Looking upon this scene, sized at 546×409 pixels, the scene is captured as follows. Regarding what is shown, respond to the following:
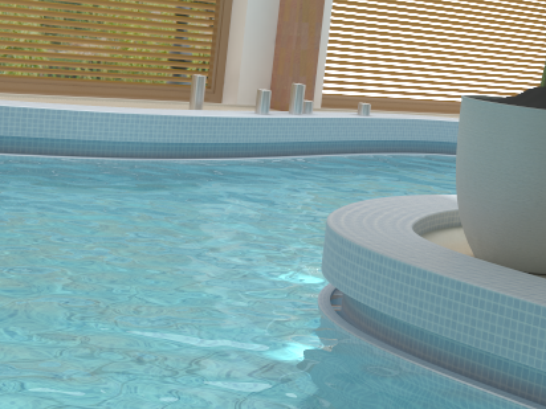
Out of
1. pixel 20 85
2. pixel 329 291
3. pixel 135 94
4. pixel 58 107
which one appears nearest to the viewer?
pixel 329 291

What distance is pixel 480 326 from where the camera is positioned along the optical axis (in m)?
3.83

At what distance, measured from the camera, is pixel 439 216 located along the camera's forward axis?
5291 mm

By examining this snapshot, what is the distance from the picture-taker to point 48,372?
359 centimetres

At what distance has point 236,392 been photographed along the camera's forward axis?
3582mm

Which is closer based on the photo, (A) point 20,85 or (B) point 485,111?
(B) point 485,111

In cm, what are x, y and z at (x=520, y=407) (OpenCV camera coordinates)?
(78, 64, 371)

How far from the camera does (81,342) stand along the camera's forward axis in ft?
12.9

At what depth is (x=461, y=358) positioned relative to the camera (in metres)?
4.02

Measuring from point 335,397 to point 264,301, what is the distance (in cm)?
115

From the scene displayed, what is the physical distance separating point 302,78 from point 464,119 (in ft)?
21.1

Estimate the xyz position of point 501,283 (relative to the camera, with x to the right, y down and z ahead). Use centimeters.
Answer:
(76, 26, 388)

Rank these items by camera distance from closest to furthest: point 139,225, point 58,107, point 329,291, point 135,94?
point 329,291, point 139,225, point 58,107, point 135,94

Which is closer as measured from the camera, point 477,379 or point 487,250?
point 477,379

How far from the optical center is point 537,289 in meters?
3.86

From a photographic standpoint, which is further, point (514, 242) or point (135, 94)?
point (135, 94)

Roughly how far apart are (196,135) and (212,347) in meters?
4.81

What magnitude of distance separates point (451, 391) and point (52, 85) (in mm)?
6693

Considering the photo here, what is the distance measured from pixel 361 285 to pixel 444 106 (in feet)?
29.3

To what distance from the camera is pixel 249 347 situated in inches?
160

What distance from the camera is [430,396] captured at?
12.2 ft

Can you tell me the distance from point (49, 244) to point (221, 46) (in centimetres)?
577

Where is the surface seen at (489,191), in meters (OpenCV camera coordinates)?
(0.82, -0.05, 4.43)
